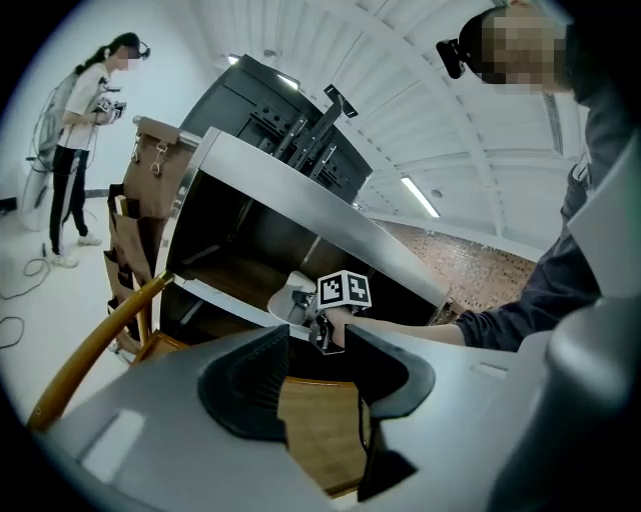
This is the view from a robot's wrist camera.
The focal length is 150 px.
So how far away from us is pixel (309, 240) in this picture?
715mm.
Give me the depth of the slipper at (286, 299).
429mm.
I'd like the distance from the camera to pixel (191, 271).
306mm.
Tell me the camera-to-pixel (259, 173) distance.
220mm.
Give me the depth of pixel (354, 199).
1115mm.
